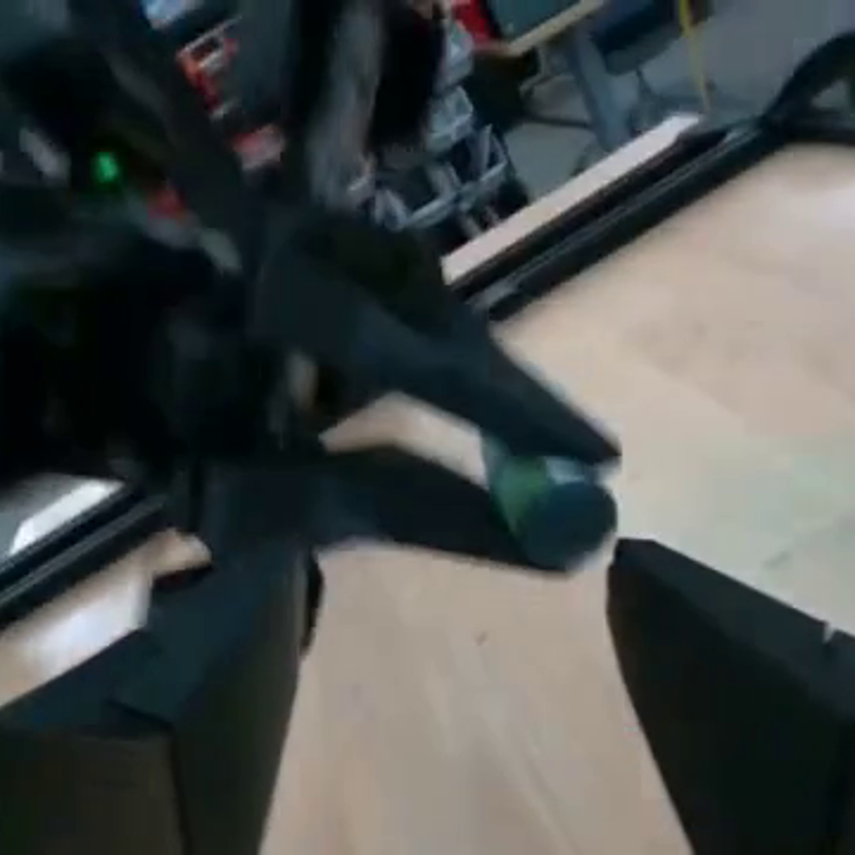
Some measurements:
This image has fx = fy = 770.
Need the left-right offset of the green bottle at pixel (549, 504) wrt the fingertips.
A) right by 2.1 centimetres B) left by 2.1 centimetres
A
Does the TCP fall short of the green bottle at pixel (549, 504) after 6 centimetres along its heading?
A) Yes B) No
B
